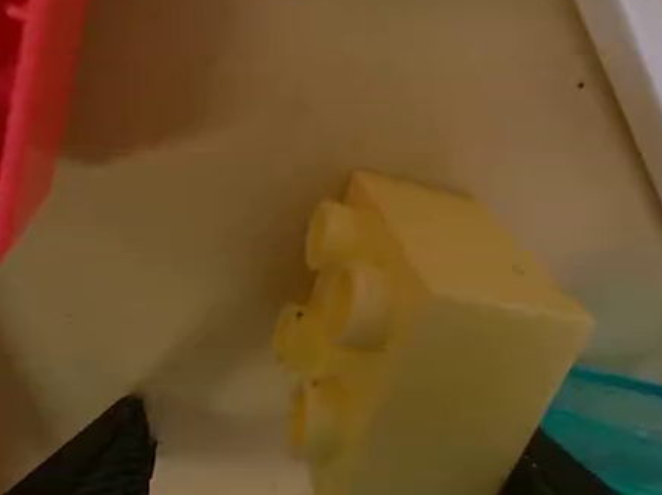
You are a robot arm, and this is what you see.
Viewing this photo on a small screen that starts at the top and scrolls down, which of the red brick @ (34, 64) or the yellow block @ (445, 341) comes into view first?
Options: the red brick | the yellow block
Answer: the red brick
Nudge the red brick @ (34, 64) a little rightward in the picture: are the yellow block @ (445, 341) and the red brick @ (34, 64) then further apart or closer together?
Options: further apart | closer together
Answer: closer together
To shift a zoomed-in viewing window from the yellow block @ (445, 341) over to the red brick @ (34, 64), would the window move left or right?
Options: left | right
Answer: left
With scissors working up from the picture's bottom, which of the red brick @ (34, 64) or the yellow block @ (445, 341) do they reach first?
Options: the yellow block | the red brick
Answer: the yellow block
